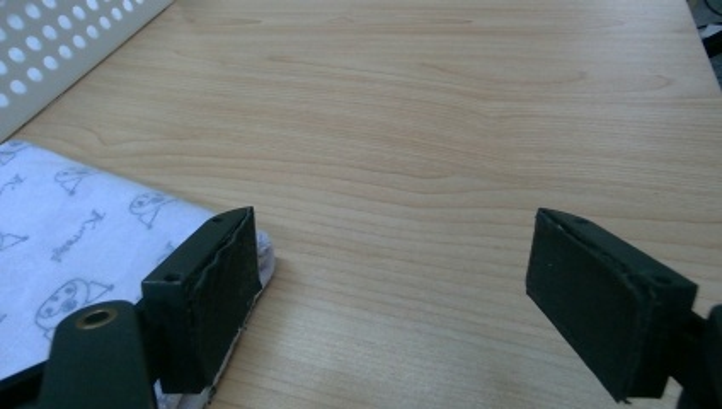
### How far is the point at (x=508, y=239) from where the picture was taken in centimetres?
Depth: 15.7 cm.

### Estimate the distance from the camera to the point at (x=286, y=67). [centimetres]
26.6 cm or so.

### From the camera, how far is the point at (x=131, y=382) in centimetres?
Roughly 4.8 cm from the viewpoint.

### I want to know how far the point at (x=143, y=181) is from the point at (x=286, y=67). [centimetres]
I'd say 12.4 cm.

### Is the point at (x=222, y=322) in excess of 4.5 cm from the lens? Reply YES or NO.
YES.

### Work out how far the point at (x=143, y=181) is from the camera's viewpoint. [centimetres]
Estimated at 21.3 cm.

